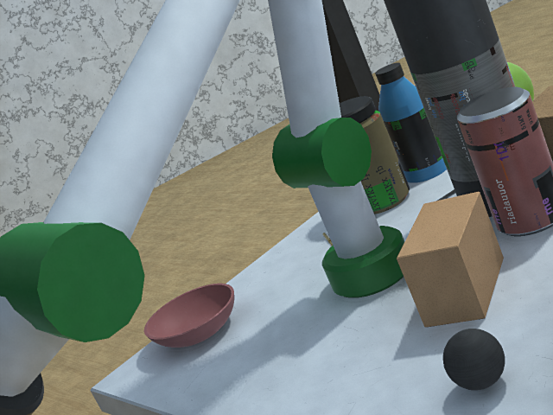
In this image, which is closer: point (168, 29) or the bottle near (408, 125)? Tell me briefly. Closer: point (168, 29)
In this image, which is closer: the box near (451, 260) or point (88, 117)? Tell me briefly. Closer: the box near (451, 260)
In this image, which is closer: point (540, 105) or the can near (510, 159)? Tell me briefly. Closer: the can near (510, 159)
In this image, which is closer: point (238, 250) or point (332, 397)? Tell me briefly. Closer: point (332, 397)
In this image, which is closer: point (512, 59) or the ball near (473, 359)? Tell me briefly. Closer: the ball near (473, 359)
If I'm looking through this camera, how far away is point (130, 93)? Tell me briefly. Roughly 56.4cm.
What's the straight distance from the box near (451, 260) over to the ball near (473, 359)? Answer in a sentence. That's roughly 11.0cm.
